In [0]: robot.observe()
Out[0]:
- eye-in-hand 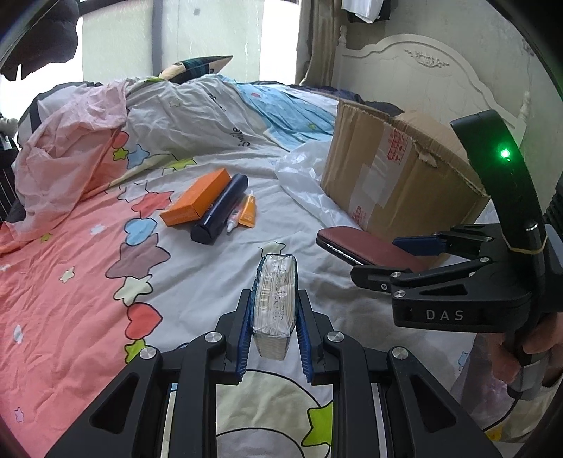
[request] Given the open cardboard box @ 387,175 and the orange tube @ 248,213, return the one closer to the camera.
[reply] open cardboard box
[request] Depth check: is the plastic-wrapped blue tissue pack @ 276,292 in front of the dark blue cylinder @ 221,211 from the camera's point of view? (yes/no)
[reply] Yes.
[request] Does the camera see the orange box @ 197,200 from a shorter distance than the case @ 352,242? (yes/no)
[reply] No.
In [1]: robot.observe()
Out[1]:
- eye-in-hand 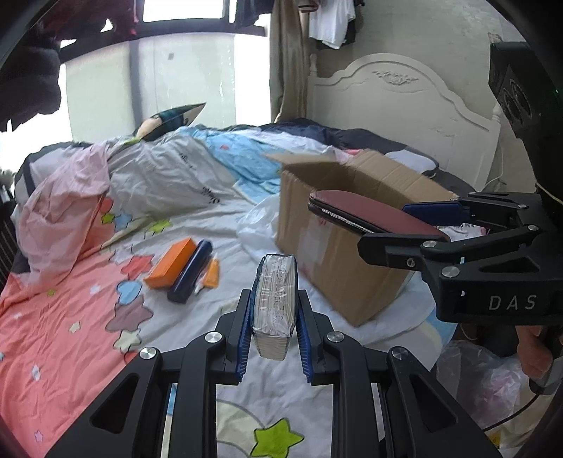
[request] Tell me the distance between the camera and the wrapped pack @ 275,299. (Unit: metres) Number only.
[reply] 0.098
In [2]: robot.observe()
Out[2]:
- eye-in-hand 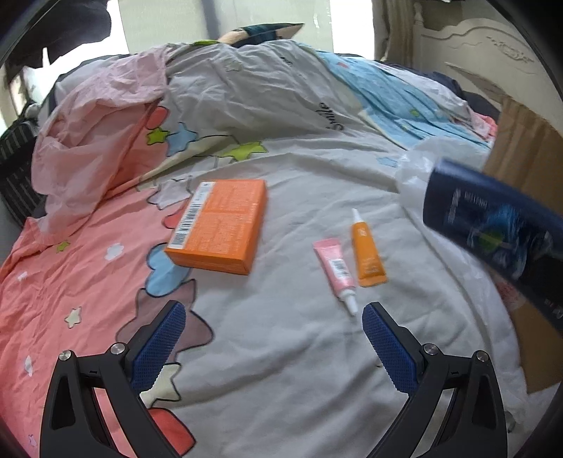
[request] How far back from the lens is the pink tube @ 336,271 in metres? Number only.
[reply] 0.169
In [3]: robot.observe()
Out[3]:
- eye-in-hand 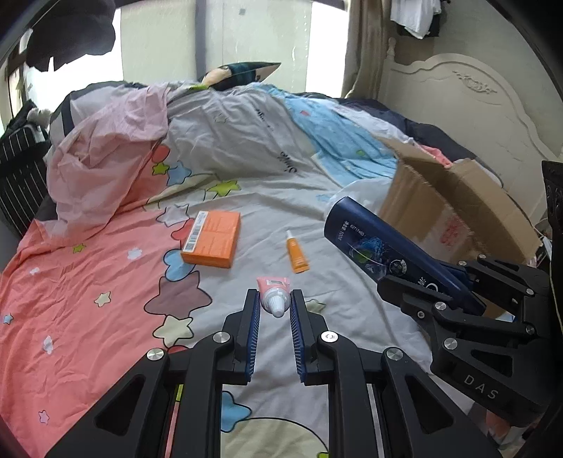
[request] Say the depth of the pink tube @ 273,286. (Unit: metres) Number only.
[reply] 0.121
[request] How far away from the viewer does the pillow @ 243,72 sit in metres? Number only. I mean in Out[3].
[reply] 0.658
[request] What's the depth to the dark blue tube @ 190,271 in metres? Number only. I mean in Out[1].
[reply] 0.345
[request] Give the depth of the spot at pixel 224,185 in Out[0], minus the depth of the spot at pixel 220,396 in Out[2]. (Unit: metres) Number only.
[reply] 0.192
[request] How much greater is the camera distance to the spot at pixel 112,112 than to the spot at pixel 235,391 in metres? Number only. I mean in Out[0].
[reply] 0.180
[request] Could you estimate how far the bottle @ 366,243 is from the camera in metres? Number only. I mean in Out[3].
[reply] 0.139
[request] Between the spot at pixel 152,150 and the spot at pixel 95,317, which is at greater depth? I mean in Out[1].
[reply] spot at pixel 152,150
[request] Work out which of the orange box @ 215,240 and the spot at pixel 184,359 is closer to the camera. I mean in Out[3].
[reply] spot at pixel 184,359
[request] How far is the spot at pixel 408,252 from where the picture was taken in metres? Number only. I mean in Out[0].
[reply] 0.176
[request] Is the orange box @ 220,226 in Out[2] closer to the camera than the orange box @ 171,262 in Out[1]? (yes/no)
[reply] Yes.
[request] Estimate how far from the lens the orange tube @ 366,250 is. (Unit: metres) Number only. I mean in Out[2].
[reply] 0.173
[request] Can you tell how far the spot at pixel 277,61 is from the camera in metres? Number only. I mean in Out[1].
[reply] 1.151
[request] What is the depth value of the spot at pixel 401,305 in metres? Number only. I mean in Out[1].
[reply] 0.306
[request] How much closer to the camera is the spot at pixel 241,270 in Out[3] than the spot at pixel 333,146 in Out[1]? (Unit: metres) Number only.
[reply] 0.547
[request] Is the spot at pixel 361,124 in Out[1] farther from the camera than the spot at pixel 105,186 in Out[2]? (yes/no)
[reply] Yes.
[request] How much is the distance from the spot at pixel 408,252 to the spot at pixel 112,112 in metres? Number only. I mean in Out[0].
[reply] 0.628
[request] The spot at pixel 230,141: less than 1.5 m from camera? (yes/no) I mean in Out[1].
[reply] Yes.
